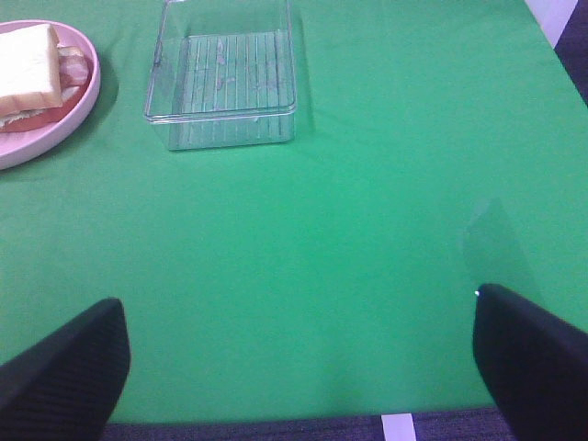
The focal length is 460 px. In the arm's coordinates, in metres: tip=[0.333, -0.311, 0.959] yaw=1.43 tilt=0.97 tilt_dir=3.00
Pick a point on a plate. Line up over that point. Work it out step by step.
Plate: at (19, 147)
Spot straight below the gripper: below the image
Offset right in the image: about -0.233 m
Offset up in the image: about 0.230 m
Image right, in the arm's axes = (cos(yaw), sin(yaw)) = (cos(1.43), sin(1.43)) = (0.140, 0.990)
Image up, in the arm's axes = (-sin(yaw), cos(yaw)) = (-0.990, 0.140)
Move = offset right * image right + offset up * image up = -0.233 * (0.140, 0.990) + 0.230 * (-0.990, 0.140) = (-0.260, -0.198) m
New position = tip + move = (0.333, -0.311) + (-0.260, -0.198) = (0.073, -0.509) m
Length of the move = sqrt((-0.260)^2 + (-0.198)^2) = 0.327 m
Lined up before the move (within 0.02 m)? 0.327 >= 0.02, so no
